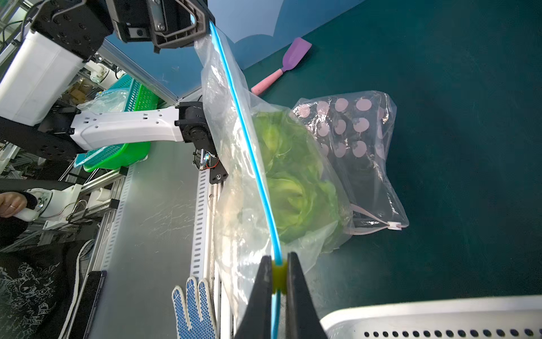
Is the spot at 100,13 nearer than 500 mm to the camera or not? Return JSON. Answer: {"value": true}
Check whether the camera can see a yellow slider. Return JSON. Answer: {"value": true}
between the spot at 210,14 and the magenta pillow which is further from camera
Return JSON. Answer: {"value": null}
